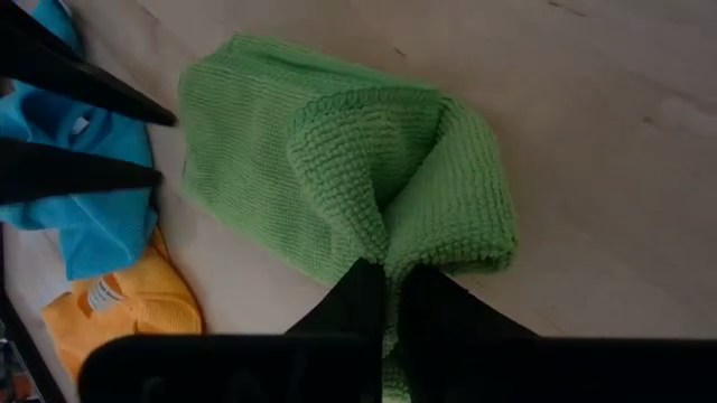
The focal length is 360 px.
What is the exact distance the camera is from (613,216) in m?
0.124

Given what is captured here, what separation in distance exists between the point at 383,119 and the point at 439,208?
0.037 metres

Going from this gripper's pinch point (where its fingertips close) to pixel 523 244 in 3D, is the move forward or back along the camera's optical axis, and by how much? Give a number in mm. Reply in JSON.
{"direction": "forward", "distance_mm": 32}

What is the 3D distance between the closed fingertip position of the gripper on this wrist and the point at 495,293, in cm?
6.5

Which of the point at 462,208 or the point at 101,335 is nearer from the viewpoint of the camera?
the point at 462,208

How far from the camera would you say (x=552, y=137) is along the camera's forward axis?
0.130 meters

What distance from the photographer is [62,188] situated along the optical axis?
0.148 meters

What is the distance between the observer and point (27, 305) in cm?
54.4

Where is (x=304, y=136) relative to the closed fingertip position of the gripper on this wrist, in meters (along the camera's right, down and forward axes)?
(-0.029, -0.042, 0.009)

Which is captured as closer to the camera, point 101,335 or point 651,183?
point 651,183

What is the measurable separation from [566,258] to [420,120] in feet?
0.246

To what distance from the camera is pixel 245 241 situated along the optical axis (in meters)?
0.232

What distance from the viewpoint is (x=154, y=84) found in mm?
254

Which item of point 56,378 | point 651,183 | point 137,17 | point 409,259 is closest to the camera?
point 409,259

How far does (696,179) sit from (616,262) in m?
0.035

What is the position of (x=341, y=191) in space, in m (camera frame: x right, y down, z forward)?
(-0.006, -0.004, 0.113)

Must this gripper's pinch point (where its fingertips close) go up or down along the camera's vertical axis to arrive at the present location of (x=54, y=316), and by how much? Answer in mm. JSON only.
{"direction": "down", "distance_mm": 98}

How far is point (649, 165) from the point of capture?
4.59 inches

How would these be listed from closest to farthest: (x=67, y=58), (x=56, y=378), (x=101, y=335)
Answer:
(x=67, y=58), (x=101, y=335), (x=56, y=378)

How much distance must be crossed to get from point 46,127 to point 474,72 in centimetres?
28.2

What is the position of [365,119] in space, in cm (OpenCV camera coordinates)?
(0.1, -2.8, 11.8)

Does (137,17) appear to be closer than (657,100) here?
No

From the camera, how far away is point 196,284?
0.894 ft

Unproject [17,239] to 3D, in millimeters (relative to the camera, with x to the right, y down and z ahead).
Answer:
(-487, 48, 508)

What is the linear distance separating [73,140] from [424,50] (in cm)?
25.4

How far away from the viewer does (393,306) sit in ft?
0.312

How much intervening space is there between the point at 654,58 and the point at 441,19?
73mm
